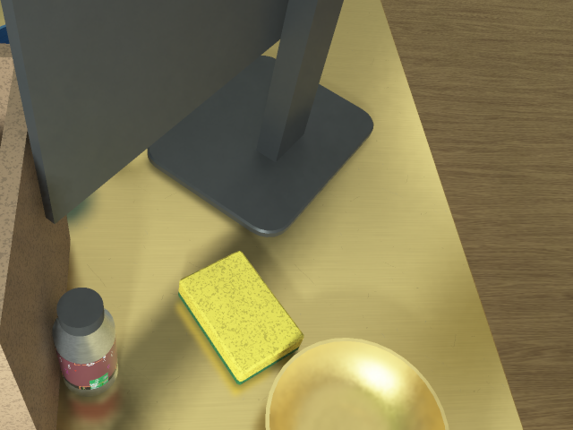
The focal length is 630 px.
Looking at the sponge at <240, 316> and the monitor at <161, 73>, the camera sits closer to the monitor.
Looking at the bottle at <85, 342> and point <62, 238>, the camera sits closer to the bottle at <85, 342>.
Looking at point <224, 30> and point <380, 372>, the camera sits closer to point <224, 30>.
